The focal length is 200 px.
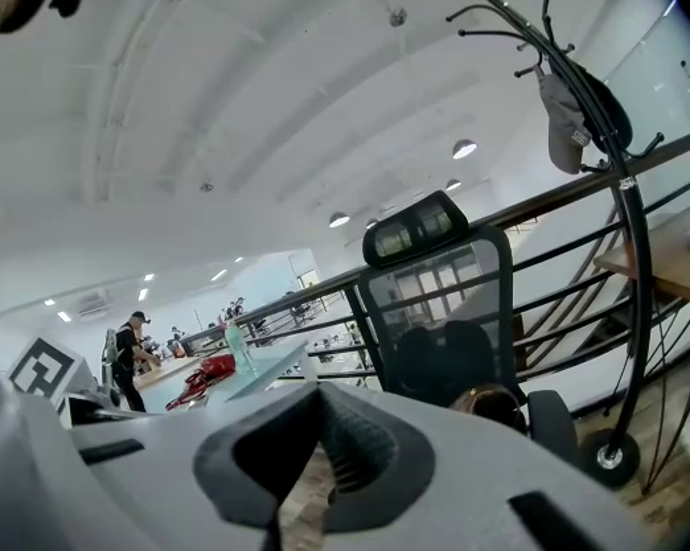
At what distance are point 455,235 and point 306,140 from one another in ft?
11.817

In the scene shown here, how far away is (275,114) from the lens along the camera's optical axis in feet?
7.870

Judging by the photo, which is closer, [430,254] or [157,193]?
[430,254]

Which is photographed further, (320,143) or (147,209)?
(320,143)

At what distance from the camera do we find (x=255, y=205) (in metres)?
3.942

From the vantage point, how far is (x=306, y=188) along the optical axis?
4.303 m

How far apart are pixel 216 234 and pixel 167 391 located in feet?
10.889

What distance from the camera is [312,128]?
9.647 ft

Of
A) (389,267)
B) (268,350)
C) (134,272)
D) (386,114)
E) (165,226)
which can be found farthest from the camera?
(386,114)

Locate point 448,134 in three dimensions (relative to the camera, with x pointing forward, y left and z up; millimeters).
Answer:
(3556, -2246, 2967)

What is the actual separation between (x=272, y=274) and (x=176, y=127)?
444.2 centimetres

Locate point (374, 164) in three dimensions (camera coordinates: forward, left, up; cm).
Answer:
(418.4, -70.4, 248.2)

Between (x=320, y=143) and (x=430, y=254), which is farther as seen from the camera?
(x=320, y=143)

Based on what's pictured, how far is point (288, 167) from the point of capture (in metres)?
3.559

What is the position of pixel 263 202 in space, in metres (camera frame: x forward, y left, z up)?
(4.090, 1.786, 1.657)

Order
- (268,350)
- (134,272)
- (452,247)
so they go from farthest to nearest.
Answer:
1. (134,272)
2. (268,350)
3. (452,247)

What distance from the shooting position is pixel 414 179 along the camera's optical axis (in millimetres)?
4775

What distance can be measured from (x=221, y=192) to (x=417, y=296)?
4054 millimetres

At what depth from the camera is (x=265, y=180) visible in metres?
3.603

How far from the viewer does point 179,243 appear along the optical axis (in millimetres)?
2769

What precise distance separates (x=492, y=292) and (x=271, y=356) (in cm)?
98.3

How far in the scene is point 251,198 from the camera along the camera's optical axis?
3832 millimetres

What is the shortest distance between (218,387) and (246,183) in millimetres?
3857
